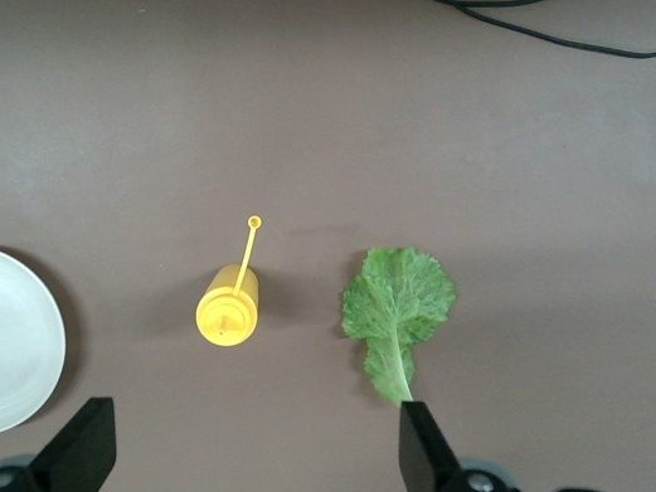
- I need the green lettuce leaf seen at (401, 296) at the yellow squeeze bottle seen at (228, 307). Do I move it left or right in the picture?
= left
- Is 6 inches forward too short, in the sense that the gripper's fingertips would stop short of the yellow squeeze bottle seen at (228, 307)? Reply YES or NO.
= YES.
